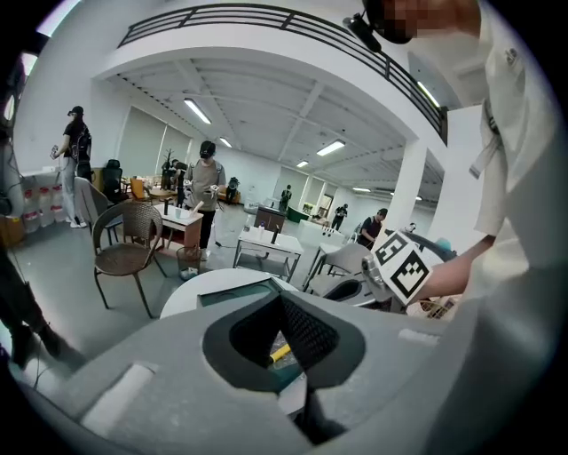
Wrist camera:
How far back from the lens is the spot at pixel 357,265, in feet? -> 3.6
The spot at pixel 230,115: more than 5.2 feet from the lens or not? -> Yes.
distance the spot at pixel 369,263 and the spot at pixel 230,115
Give it in feet. -> 13.9
How far does the camera sit from the spot at pixel 341,160, in feet? -> 13.0
Give me the depth of the spot at pixel 369,263. Give it in feet. -> 0.7
Assess if the spot at pixel 174,226 is at a larger distance from the camera than the spot at pixel 332,130. -> No.
Depth reading at the spot at pixel 391,192, in feet? -> 13.7
How far from the spot at pixel 174,226 is the spot at pixel 341,160, in feet? -> 15.4
